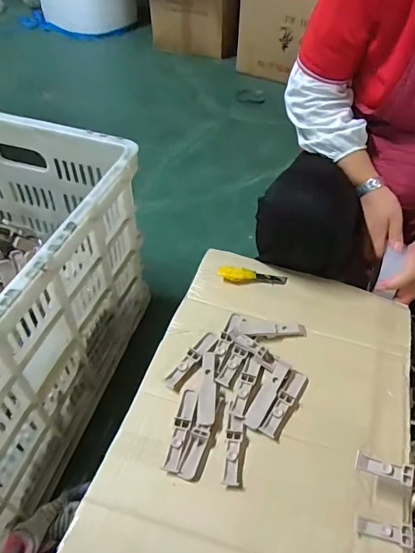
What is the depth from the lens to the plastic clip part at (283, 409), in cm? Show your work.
Edge pixels: (303, 374), (265, 435)
True size across the view ≈ 9.0 cm
Apparent size = √((303 − 265)² + (435 − 374)²) = 72 px
Focal length ≈ 400 px
Distance = focal length × true size / apparent size = 400 × 9.0 / 72 = 50.0 cm
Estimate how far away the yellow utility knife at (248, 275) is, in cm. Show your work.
Edge pixels: (217, 272), (286, 282)
True size across the view ≈ 11.1 cm
Apparent size = √((286 − 217)² + (282 − 272)²) = 70 px
Distance = focal length × true size / apparent size = 400 × 11.1 / 70 = 63.4 cm
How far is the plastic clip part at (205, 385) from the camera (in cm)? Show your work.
Edge pixels: (210, 352), (205, 426)
True size across the view ≈ 9.3 cm
Apparent size = √((210 − 205)² + (426 − 352)²) = 74 px
Distance = focal length × true size / apparent size = 400 × 9.3 / 74 = 50.3 cm
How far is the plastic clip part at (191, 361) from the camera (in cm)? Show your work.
Edge pixels: (213, 333), (168, 387)
True size across the view ≈ 9.4 cm
Apparent size = √((213 − 168)² + (387 − 333)²) = 70 px
Distance = focal length × true size / apparent size = 400 × 9.4 / 70 = 53.7 cm
